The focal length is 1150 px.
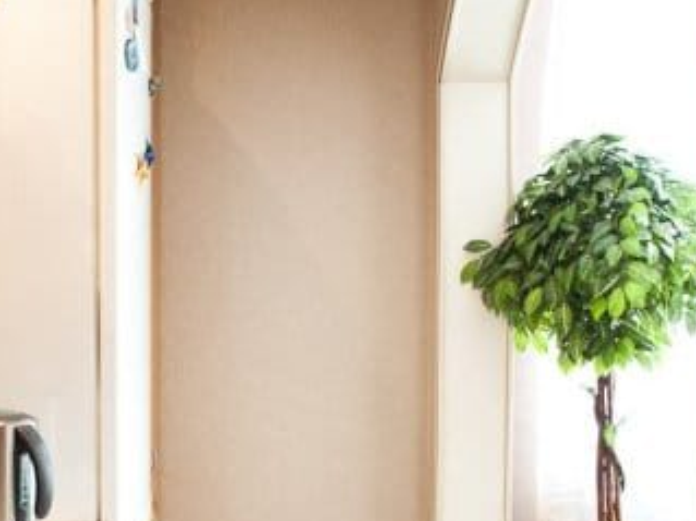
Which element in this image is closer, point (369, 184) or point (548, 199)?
point (548, 199)

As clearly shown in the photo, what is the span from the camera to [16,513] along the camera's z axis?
83.6 inches

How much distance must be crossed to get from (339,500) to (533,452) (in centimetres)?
59

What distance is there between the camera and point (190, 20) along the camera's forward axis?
351 cm

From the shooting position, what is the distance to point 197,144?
3499 mm

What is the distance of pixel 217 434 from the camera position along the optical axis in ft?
11.5

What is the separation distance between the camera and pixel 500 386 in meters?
3.20

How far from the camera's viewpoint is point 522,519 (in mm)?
3449

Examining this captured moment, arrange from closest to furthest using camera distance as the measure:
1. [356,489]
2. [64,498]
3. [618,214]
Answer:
[64,498] → [618,214] → [356,489]

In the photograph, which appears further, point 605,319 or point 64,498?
point 605,319

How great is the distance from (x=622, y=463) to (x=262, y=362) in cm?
106

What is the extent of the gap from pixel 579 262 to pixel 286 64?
1165 millimetres

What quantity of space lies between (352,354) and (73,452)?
1.30m

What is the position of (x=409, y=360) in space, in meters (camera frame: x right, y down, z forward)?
(0.18, 0.30, 3.53)

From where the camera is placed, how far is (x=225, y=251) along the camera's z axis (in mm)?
3503

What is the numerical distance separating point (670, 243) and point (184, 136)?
4.70 feet

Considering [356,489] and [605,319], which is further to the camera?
[356,489]

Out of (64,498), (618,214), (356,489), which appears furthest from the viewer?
(356,489)

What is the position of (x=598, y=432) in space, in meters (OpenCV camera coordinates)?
(0.64, 0.45, 3.12)

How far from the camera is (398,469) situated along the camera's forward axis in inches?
139

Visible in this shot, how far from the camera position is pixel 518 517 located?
3452mm

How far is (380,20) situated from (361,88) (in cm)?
21

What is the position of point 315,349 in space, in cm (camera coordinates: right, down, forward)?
(-10, 27, 352)
